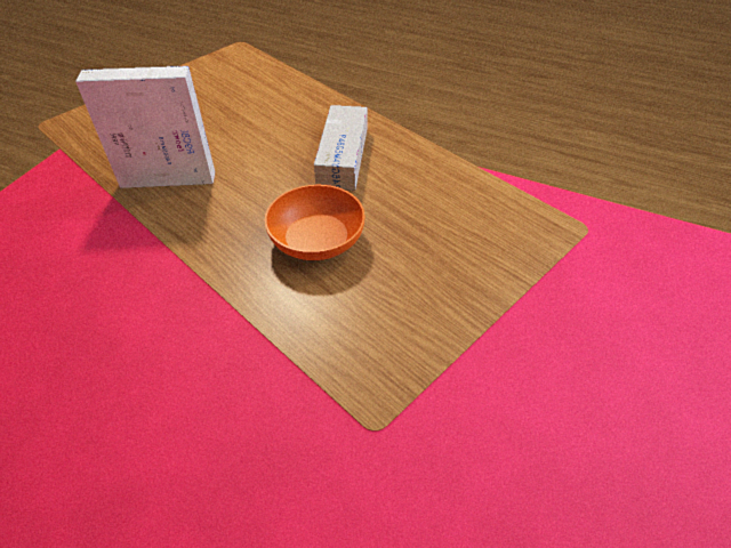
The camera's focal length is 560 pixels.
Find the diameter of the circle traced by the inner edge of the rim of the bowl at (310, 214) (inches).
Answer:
Roughly 3.6in
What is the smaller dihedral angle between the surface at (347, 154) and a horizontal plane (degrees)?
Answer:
Roughly 0°
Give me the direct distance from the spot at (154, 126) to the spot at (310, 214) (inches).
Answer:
Roughly 6.9in
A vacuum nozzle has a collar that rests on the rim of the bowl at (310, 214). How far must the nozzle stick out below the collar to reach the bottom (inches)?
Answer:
Roughly 1.0in
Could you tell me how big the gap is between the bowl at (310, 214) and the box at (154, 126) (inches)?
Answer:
Roughly 3.9in
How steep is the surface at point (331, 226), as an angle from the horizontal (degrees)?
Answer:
Roughly 0°
